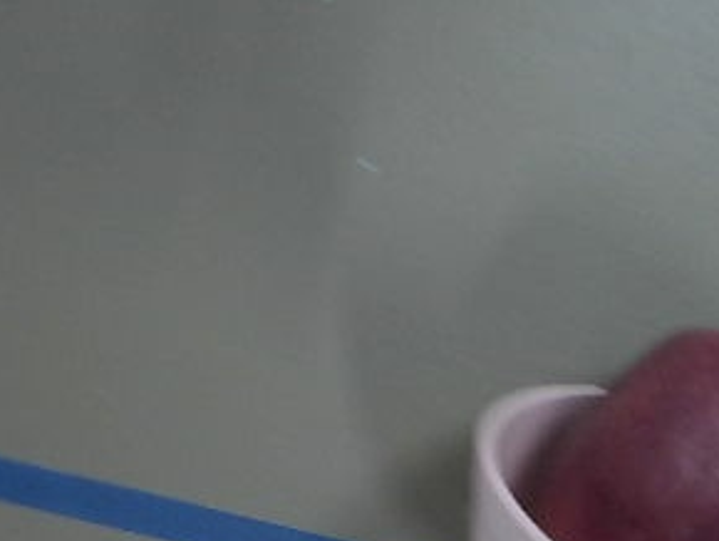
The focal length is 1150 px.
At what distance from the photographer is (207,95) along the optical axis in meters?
0.300

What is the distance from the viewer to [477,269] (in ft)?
0.997

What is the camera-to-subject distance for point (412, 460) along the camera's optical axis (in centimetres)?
29.6

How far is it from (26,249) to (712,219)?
18.1cm

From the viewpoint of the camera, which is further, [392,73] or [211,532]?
[392,73]

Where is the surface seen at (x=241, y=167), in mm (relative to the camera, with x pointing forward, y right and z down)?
(299, -31, -27)

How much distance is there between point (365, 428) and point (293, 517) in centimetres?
2.9

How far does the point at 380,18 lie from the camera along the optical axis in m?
0.308

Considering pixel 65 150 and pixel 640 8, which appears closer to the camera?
pixel 65 150

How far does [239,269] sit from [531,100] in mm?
90

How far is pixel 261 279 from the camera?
0.297 metres

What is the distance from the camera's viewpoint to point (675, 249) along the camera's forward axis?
1.018ft

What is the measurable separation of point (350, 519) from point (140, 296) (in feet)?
0.258

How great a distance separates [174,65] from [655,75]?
0.129 metres

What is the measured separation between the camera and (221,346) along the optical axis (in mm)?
294

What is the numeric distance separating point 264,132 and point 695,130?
0.117 meters

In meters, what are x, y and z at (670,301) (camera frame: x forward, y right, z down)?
(0.308, 0.083, 0.008)

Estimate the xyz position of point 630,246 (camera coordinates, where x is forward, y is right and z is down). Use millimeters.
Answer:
(309, 72, -6)

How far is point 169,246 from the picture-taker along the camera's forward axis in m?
0.295

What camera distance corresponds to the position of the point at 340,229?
30.1 cm

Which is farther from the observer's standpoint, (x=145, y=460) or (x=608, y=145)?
(x=608, y=145)
